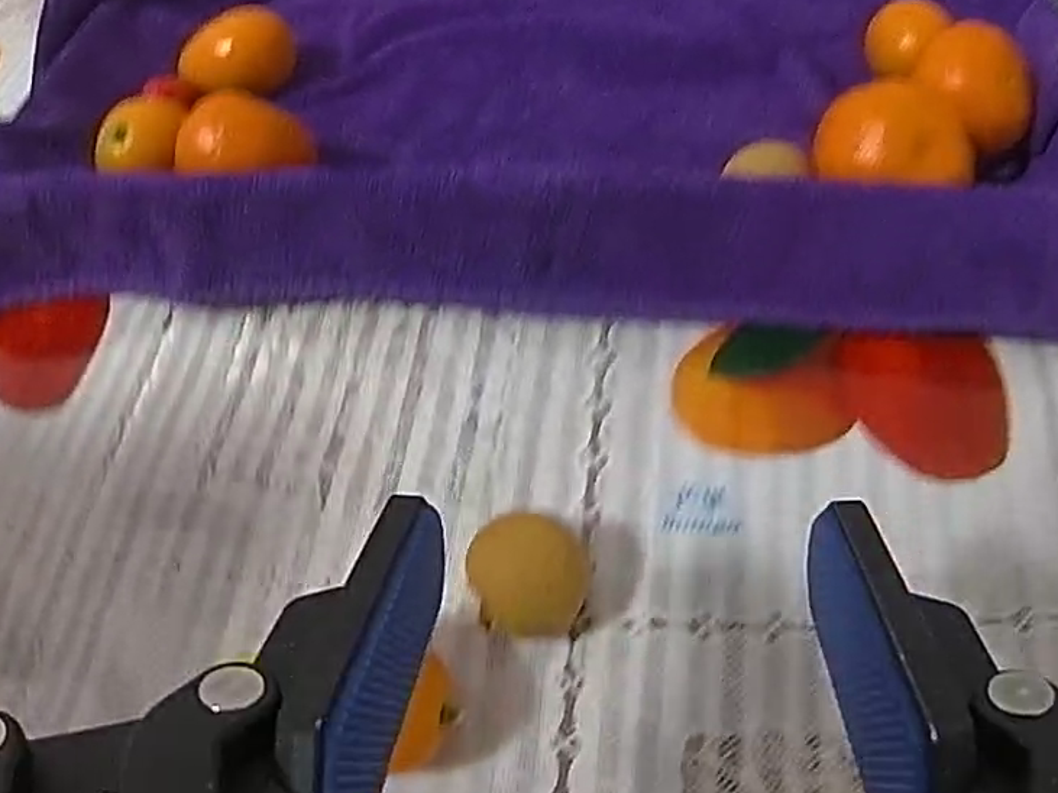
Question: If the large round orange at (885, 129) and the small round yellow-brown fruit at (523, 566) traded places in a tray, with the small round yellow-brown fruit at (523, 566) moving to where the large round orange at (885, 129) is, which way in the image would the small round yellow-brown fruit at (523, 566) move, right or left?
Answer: right

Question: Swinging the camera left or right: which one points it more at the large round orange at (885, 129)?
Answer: right

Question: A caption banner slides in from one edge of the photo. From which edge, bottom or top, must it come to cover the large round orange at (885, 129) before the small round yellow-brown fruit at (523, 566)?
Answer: top

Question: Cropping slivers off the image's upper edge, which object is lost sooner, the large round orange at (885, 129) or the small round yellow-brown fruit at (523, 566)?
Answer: the large round orange

